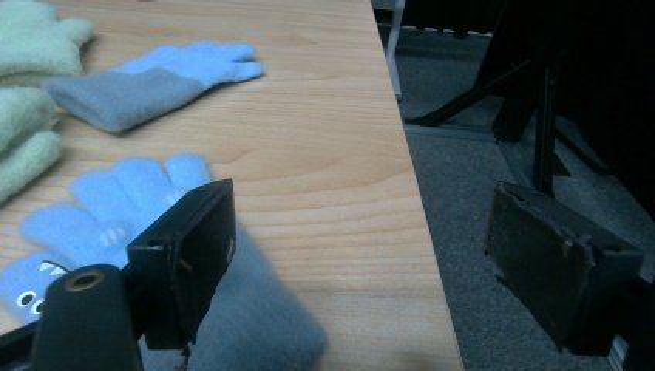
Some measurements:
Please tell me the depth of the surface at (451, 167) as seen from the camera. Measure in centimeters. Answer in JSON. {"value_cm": 112.3}
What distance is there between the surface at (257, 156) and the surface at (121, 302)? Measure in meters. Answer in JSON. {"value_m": 0.135}
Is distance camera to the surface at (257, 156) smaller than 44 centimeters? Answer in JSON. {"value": true}
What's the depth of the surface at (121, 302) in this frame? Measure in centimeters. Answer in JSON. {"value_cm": 5.4}
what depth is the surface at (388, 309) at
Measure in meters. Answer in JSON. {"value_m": 0.128}
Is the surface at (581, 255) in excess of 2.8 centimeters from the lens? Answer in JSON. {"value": true}
